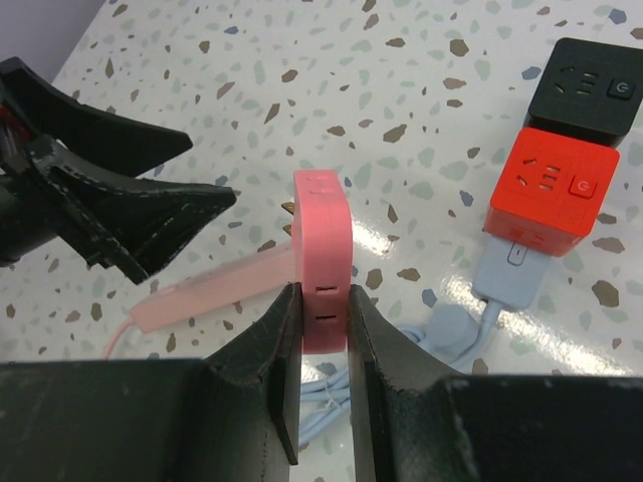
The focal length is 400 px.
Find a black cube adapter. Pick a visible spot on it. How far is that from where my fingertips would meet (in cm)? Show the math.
Where the fingertips would meet: pixel (325, 294), depth ≈ 14.9 cm
Black cube adapter: pixel (588, 95), depth ≈ 24.5 cm
Forward = object depth − fingertip depth = 24.5 − 14.9 = 9.6 cm
Right of the fingertips ≈ 16.4 cm
Down from the fingertips ≈ -11.3 cm
Distance = √(forward² + right² + down²) = √(9.6² + 16.4² + (-11.3)²) = 22.1 cm
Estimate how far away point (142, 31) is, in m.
0.514
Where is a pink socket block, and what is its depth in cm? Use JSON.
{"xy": [323, 228], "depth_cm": 12.6}
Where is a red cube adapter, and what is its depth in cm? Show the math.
Position in the image: (555, 180)
Opposite edges: (529, 246), (570, 138)
Size in pixels = √((570 − 529)² + (246 − 138)²) = 116 px
Real size ≈ 7.6 cm
Distance from the camera = focal length × real size / size in pixels = 400 × 7.6 / 116 = 26.2 cm
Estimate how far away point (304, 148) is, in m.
0.400
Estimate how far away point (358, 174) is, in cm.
37.6
